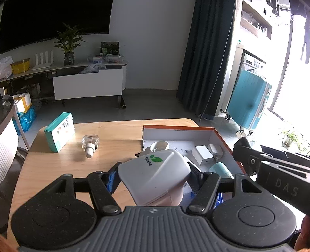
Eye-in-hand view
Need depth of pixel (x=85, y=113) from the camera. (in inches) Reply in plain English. Pixel (x=85, y=113) lies at roughly 48.2 in from the camera.
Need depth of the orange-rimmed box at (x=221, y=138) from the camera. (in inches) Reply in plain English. The orange-rimmed box at (x=221, y=138) lies at roughly 15.6 in from the camera.
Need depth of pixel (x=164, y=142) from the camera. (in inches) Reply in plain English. Pixel (x=164, y=142) lies at roughly 13.1 in from the camera.
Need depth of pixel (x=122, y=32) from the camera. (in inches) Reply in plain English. Pixel (x=122, y=32) lies at roughly 49.4 in from the camera.
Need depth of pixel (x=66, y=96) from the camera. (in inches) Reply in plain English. Pixel (x=66, y=96) lies at roughly 40.5 in from the camera.
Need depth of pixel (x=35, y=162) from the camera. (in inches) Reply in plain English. Pixel (x=35, y=162) lies at roughly 10.9 in from the camera.
